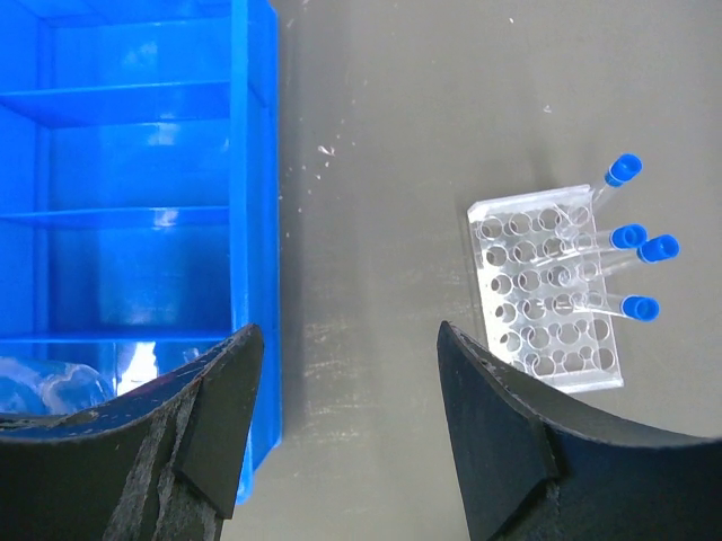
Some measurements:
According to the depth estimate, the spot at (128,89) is 29cm from the camera.
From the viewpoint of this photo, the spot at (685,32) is 32cm away.
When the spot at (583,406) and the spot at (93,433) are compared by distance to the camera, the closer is the spot at (93,433).
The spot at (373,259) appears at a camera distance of 33cm.
